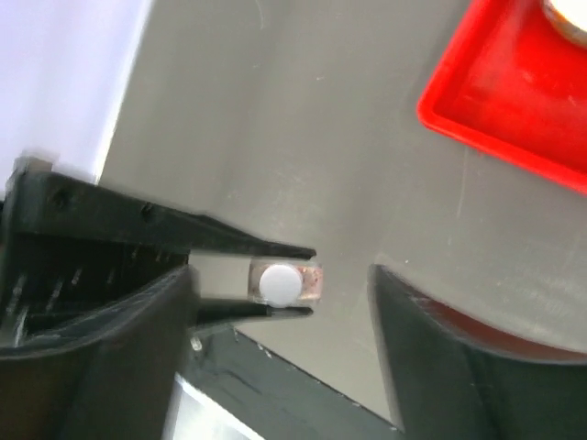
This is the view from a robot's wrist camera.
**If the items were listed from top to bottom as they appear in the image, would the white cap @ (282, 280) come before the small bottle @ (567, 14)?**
no

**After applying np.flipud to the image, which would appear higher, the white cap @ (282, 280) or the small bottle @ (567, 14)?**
the white cap

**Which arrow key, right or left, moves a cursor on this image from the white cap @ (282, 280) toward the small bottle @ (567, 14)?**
right

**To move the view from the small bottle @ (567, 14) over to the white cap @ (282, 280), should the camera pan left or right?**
left

